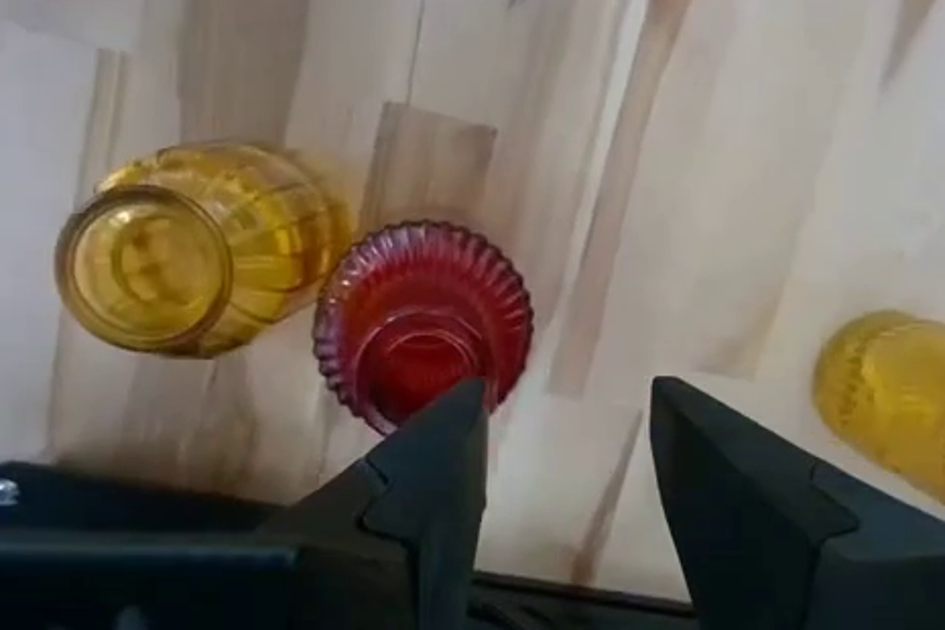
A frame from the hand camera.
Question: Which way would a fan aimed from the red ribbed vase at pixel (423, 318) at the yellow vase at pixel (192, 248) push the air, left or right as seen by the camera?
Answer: Left.

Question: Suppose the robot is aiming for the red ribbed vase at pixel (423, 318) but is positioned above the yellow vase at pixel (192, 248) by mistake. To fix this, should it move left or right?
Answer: Right.

